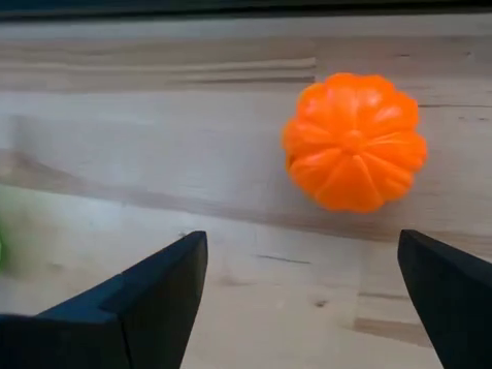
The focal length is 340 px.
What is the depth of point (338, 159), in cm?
11.3
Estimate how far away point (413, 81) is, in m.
0.140
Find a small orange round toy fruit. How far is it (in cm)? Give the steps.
Position in the image: (355, 148)
Edge pixels: (283, 142), (425, 142)
Size in the image = 425 - 283 = 142 px
Physical size ≈ 5.0 cm
Distance = focal length * physical size / size in the image = 340 * 5.0 / 142 = 12.0 cm
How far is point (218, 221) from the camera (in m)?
0.170
